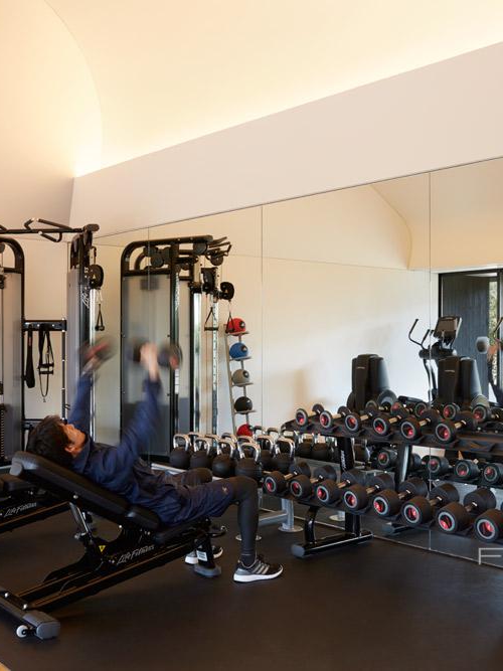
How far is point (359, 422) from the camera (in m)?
4.133
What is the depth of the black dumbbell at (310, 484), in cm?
394.9
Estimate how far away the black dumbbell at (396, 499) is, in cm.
355.1
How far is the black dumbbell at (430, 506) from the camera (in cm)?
345.9
